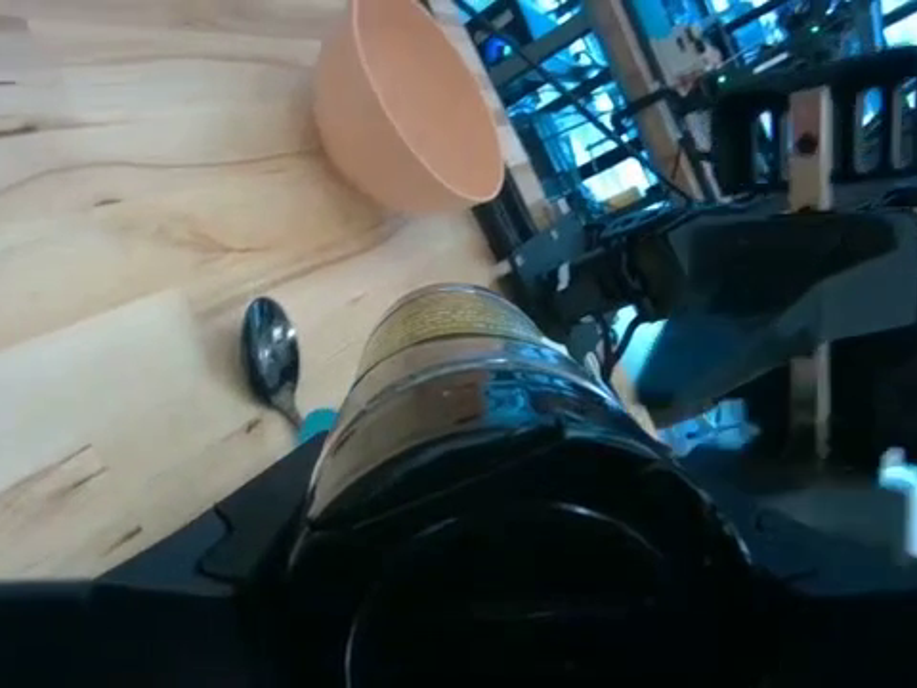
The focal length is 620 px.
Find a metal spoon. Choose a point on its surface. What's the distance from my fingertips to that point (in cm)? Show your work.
Where the fingertips would meet: at (474, 458), depth ≈ 11.0 cm
Metal spoon: at (270, 337), depth ≈ 28.9 cm
Ahead = object depth − fingertip depth = 28.9 − 11.0 = 17.9 cm
Right of the fingertips ≈ -7.8 cm
Down from the fingertips ≈ -2.5 cm
Total distance = √(ahead² + right² + down²) = √(17.9² + (-7.8)² + (-2.5)²) = 19.7 cm
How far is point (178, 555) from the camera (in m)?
0.063
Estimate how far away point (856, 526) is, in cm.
16.6
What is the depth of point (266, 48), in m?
0.391
